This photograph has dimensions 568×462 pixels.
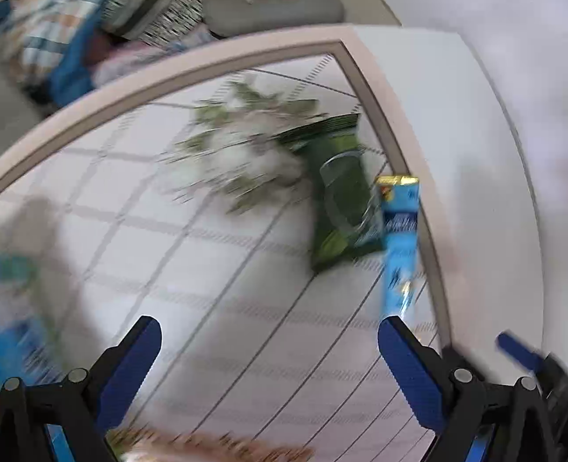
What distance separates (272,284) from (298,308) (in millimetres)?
31

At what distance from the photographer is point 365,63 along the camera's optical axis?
248mm

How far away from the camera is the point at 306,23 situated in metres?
0.56

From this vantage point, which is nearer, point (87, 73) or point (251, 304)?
point (251, 304)

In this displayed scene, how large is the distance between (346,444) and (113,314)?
0.27 meters

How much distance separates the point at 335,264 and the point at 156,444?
255mm

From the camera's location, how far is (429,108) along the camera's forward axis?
0.26m

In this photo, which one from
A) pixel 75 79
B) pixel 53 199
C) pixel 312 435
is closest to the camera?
pixel 53 199

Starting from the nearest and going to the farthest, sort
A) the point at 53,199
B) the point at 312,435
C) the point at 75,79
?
the point at 53,199, the point at 312,435, the point at 75,79

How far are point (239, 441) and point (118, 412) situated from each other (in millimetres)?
206

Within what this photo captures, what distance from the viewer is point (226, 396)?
0.20 metres

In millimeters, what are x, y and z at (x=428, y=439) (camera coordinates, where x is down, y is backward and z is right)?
(274, -241, 199)

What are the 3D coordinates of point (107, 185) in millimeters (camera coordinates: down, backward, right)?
(-41, -194, -151)

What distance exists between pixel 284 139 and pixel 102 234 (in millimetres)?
169

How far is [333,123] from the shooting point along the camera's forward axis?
18.2 centimetres

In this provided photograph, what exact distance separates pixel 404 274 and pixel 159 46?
2.514 feet

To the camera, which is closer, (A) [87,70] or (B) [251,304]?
(B) [251,304]

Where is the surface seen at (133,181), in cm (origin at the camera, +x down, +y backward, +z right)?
(-4.3, -19.9, -12.6)

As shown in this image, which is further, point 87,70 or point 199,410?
point 87,70

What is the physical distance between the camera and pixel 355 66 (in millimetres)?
247

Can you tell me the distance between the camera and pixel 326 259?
0.652 ft

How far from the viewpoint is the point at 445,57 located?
280mm

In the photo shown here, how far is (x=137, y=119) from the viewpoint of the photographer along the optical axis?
0.20m
